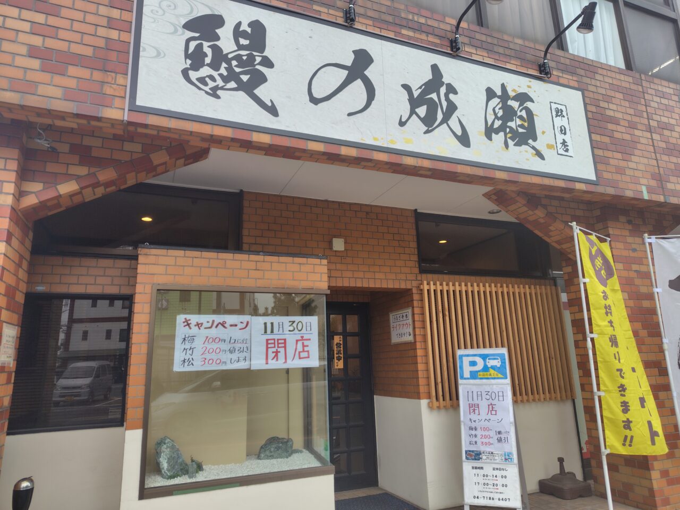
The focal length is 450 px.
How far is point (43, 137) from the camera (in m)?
2.610
